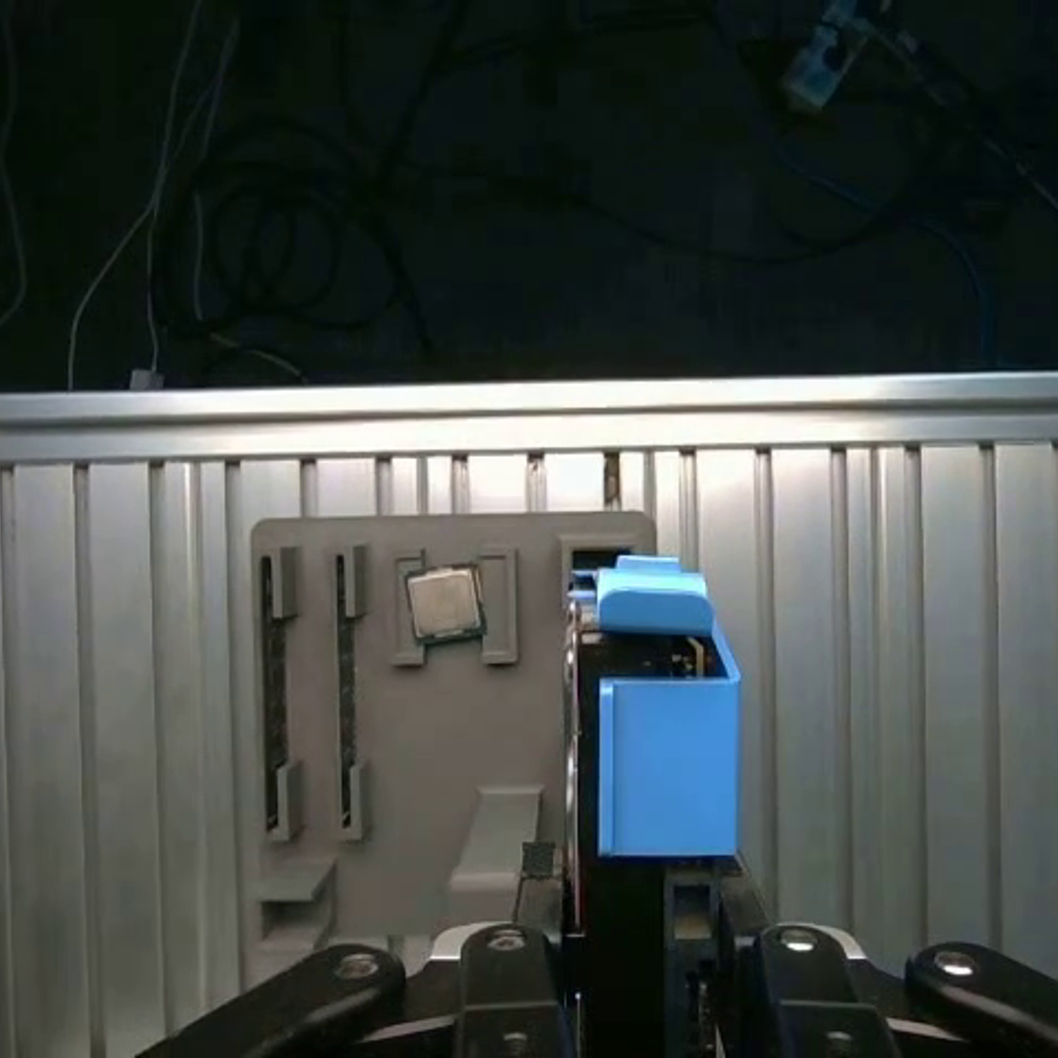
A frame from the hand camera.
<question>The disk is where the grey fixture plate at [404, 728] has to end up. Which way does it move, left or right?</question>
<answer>Right.</answer>
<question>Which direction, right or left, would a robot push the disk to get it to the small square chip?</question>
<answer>Left.</answer>
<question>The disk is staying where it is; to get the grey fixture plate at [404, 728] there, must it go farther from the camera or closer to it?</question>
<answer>Closer.</answer>
